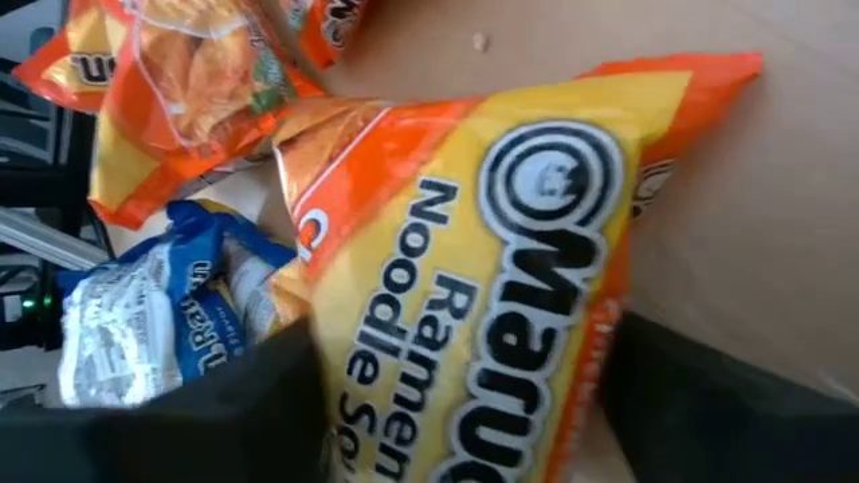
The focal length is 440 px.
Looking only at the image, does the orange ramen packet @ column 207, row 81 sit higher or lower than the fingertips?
higher

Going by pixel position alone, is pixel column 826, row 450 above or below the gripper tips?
below

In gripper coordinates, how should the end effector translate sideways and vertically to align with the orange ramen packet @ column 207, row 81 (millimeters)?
left by 96 mm, up by 56 mm

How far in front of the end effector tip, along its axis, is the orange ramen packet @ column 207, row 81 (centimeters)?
8.1 cm

